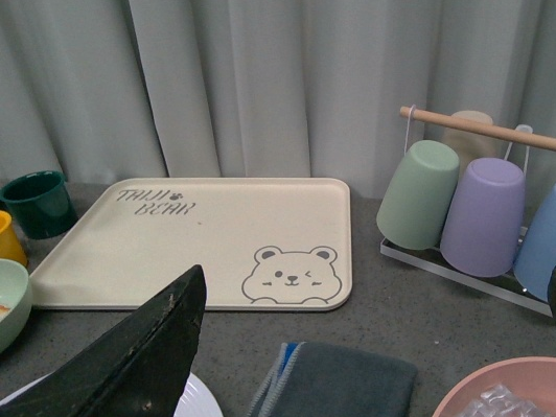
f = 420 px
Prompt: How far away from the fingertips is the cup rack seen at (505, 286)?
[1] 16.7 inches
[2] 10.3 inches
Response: 1

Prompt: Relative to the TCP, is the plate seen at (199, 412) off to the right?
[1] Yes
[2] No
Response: 2

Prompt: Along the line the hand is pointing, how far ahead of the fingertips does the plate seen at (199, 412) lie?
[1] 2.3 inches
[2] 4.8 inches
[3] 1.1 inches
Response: 2

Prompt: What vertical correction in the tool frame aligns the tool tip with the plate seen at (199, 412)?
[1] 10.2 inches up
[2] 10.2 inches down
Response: 2

